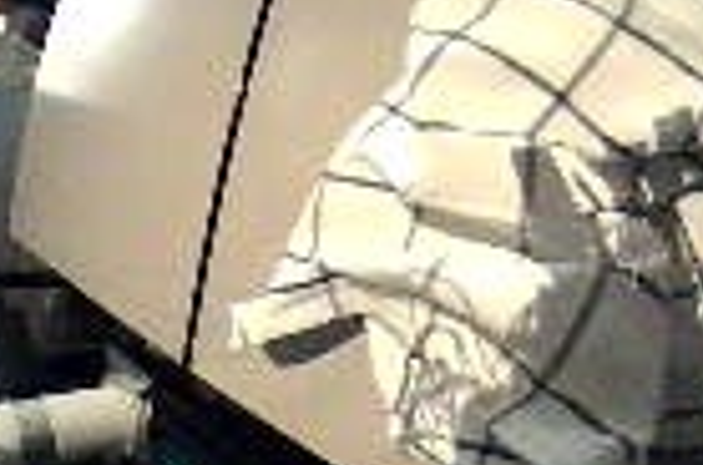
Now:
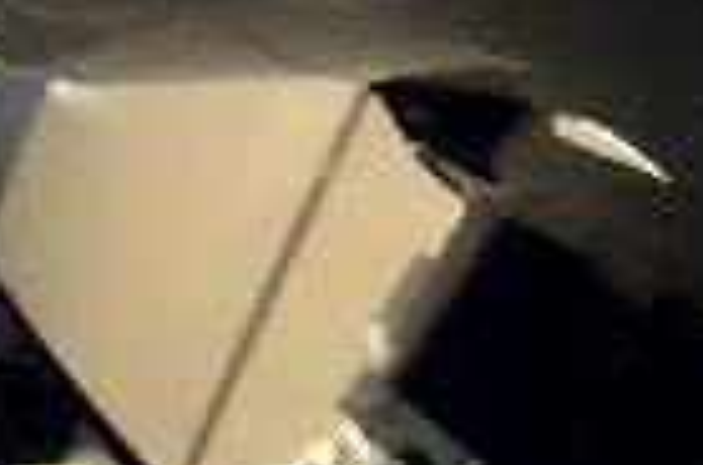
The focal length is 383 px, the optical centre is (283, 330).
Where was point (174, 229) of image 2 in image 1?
[149, 115]
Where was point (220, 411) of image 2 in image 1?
[208, 257]
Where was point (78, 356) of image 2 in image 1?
[90, 273]
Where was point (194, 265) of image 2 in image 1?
[169, 134]
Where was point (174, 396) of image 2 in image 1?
[168, 263]
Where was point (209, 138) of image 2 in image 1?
[167, 28]
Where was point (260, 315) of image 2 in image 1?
[230, 145]
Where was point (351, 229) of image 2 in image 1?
[298, 31]
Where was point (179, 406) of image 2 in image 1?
[173, 271]
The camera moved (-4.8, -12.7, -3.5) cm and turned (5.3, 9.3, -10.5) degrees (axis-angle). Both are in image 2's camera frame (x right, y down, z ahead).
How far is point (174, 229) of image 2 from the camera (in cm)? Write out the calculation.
Same point in image 1: (149, 115)
Lens distortion: too large to triangulate
Depth ≈ 42.4 cm
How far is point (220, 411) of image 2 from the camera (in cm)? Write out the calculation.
Same point in image 1: (208, 257)
Lens distortion: small
With the camera's turn undone = (208, 257) rotated by (-5.3, -9.3, 10.5) degrees = (155, 272)
Parallax in y = 272 - 411 = -139 px
Pixels from centre = 272 - 330 = -58 px
Depth = (focal length × move down - pixels from centre × move ahead) / parallax = (383 × (-12.7) - (-58) × (-3.5)) / (-139) = (-4864.1 - 203) / (-139) = -5067.1 / (-139) = 36.5 cm
